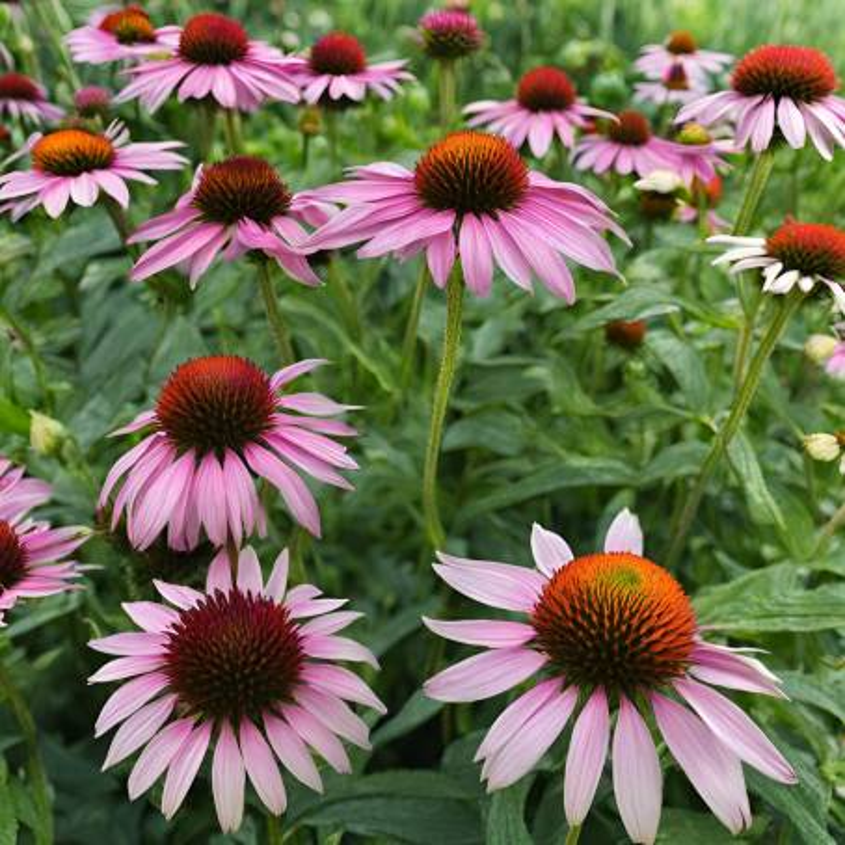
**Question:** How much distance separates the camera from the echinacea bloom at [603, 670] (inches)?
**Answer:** around 13.9 inches

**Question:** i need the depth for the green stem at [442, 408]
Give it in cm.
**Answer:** around 42.6 centimeters

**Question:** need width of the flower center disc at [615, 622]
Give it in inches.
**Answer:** around 1.5 inches

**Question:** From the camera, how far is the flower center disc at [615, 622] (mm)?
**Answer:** around 349 millimeters

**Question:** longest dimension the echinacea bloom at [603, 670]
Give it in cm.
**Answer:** around 9.4 centimeters

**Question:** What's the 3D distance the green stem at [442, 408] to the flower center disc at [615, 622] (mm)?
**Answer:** around 99 millimeters

